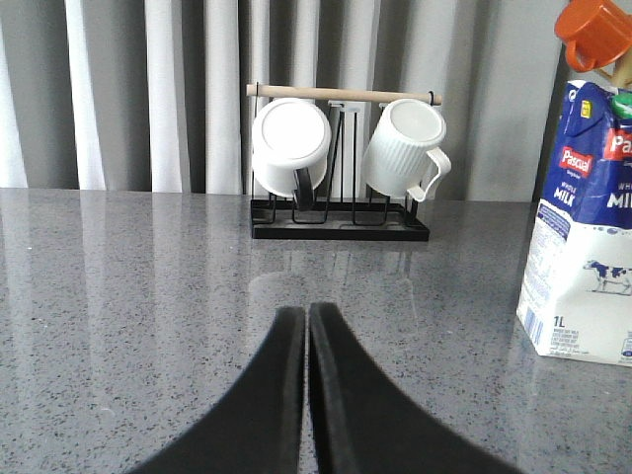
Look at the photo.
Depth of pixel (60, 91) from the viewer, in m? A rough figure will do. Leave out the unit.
0.73
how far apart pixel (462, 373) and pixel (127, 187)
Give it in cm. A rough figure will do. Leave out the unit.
60
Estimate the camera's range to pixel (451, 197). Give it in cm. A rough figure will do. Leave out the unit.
85
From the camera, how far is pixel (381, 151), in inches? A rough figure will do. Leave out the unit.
23
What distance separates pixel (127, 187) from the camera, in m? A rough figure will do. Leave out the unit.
0.77
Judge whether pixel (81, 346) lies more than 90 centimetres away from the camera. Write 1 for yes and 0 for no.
0
